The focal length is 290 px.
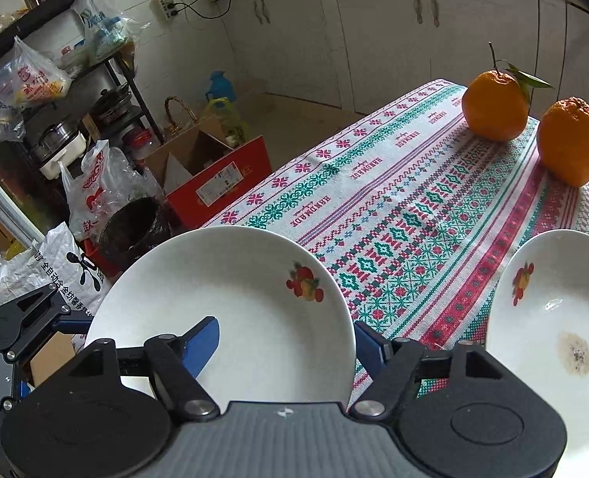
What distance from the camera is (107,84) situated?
1.113 meters

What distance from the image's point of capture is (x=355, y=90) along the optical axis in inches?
44.90

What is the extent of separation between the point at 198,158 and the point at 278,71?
2.611 ft

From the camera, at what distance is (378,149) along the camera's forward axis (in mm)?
272

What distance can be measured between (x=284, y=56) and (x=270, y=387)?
1.519m

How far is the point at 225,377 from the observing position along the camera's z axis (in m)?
0.143

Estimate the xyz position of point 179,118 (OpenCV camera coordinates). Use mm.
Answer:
(-608, -656, 1377)

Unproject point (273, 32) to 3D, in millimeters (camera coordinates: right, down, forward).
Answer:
(-93, -1044, 1184)

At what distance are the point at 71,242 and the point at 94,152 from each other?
370 mm

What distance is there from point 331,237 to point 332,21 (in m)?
1.148

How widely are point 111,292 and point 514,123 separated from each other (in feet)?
1.279

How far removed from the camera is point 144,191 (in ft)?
3.175

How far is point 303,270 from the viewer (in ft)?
0.508

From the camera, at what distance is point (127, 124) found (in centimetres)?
109.7

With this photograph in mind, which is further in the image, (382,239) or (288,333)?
(382,239)

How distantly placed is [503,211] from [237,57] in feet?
5.909

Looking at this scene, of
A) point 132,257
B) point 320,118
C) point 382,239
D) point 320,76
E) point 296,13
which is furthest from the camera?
point 320,118

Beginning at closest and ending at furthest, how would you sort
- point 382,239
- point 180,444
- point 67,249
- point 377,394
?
point 180,444, point 377,394, point 382,239, point 67,249

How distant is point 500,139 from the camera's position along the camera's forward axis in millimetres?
243

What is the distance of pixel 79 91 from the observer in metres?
1.027

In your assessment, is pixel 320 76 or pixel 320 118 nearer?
pixel 320 76

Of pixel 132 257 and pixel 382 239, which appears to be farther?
pixel 132 257

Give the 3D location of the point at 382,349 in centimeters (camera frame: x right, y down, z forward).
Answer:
(3.3, 4.1, 9.8)
